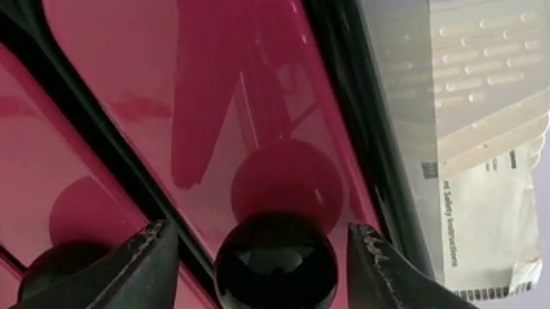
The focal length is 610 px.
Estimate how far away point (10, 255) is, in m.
0.19
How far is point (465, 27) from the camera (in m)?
0.50
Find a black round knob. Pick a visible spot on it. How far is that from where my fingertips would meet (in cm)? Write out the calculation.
Where the fingertips would meet: at (260, 234), depth ≈ 14.9 cm
Black round knob: at (275, 274), depth ≈ 14.0 cm
Ahead = object depth - fingertip depth = 14.0 - 14.9 = -0.9 cm
Right of the fingertips ≈ 0.4 cm
Down from the fingertips ≈ 0.8 cm
Distance = √(ahead² + right² + down²) = √((-0.9)² + 0.4² + 0.8²) = 1.3 cm
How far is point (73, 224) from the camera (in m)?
0.17
